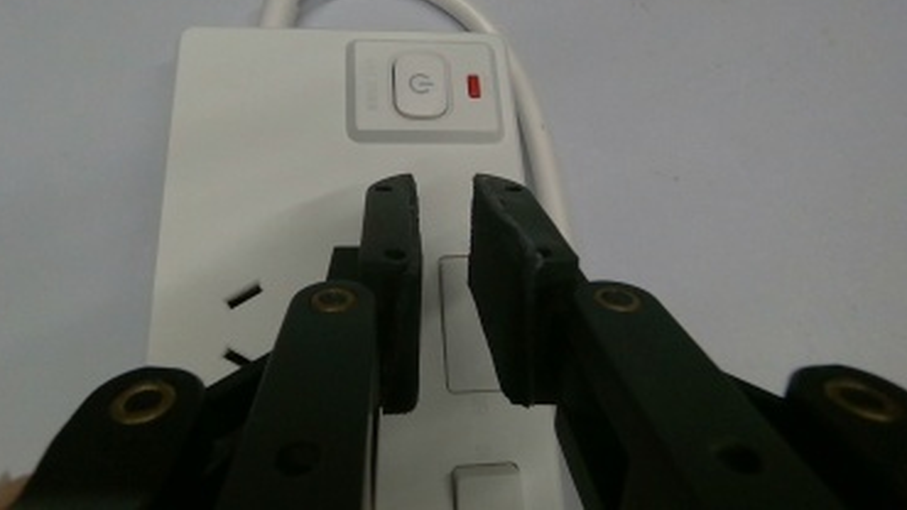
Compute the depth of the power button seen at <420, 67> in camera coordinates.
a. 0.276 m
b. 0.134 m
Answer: b
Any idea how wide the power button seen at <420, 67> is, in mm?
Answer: 13 mm
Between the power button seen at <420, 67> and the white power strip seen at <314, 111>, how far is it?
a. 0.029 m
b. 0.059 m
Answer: a
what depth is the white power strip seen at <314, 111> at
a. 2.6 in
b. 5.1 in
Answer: b
